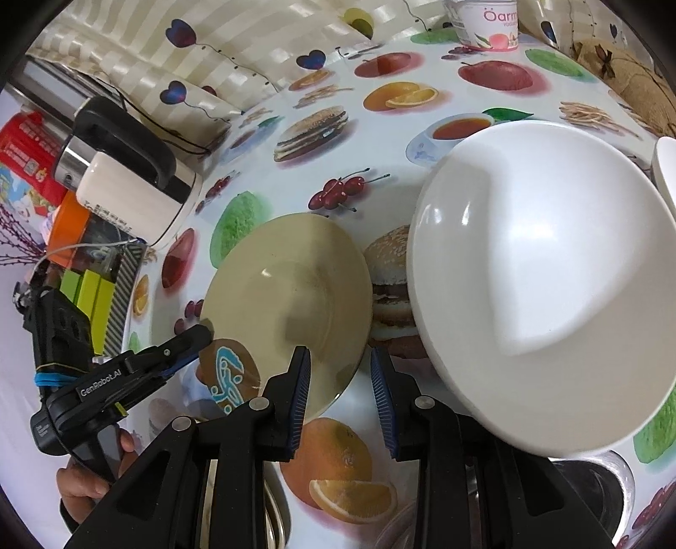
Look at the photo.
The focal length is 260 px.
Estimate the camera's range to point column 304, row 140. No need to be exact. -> 0.25 metres.
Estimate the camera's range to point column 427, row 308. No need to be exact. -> 0.06 metres.
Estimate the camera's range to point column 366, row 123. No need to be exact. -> 0.21 metres.
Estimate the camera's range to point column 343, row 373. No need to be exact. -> 0.13 metres.
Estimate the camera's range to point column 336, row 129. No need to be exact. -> 0.23 metres.
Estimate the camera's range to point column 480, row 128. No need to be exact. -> 0.15 metres.
